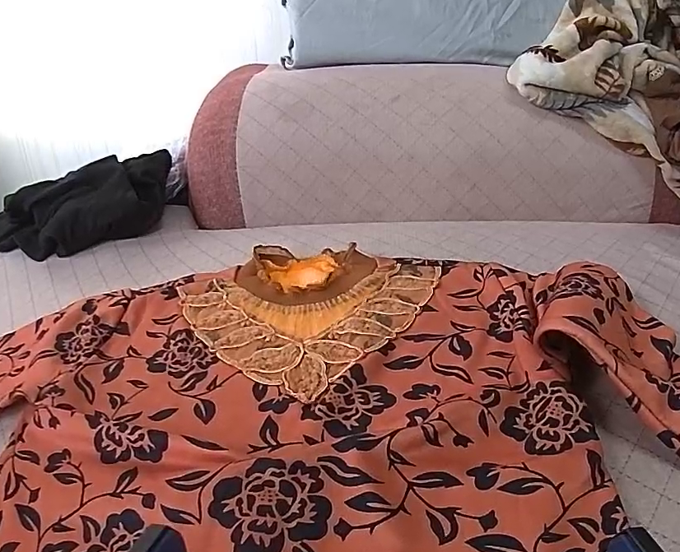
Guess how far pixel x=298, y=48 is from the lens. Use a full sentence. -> The camera's distance to pixel x=298, y=48 comes out to 77.9 centimetres.
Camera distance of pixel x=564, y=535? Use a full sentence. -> Relative to the camera, pixel x=564, y=535 sits at a depth of 24.2 centimetres.
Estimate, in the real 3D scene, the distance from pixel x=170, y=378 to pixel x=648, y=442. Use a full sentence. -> Measured point to point, pixel x=170, y=378 and pixel x=648, y=442 are 39.3 centimetres apart.
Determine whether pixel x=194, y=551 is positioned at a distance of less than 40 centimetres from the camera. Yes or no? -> yes
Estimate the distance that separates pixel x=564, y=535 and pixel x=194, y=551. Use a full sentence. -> The distance separating pixel x=564, y=535 and pixel x=194, y=551 is roughly 21.9 centimetres.
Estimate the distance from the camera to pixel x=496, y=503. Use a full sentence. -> Measured from the camera, pixel x=496, y=503 is 27.0 centimetres away.
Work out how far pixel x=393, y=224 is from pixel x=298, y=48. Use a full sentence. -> The vector from pixel x=393, y=224 to pixel x=298, y=48 has a length of 35.0 centimetres.
